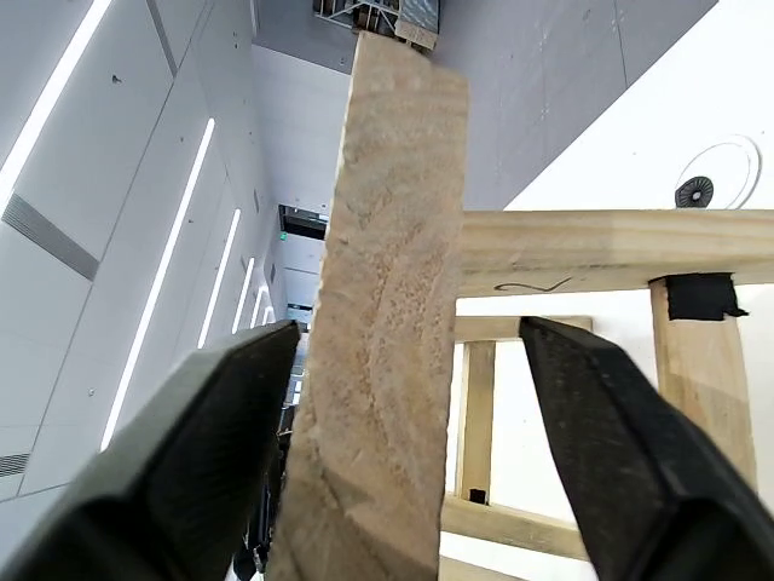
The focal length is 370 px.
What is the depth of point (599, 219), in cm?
10.5
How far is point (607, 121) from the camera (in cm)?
32.9
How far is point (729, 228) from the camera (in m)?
0.109
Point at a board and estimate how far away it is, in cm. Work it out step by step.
Position in the image: (387, 304)
Endpoints: (315, 307), (454, 330)
Size in the image = sqrt((454 - 315)^2 + (330 - 307)^2) = 141 px
Actual size ≈ 3.1 cm
Distance from the camera = focal length * actual size / size in the image = 370 * 3.1 / 141 = 8.1 cm
